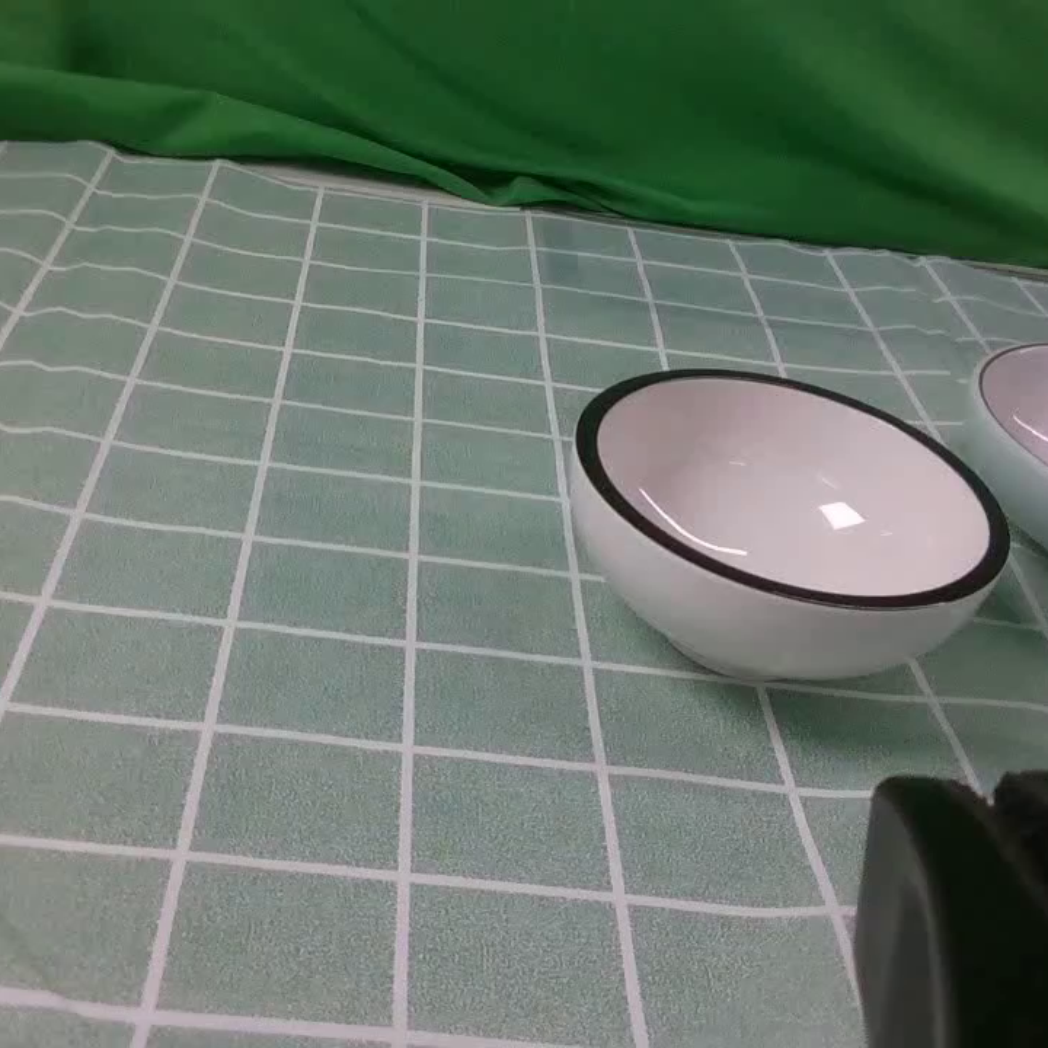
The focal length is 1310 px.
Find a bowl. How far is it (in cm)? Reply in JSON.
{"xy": [794, 536], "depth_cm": 38.0}
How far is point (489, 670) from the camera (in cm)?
34.4
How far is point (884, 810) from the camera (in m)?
0.113
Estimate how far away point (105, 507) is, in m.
0.375
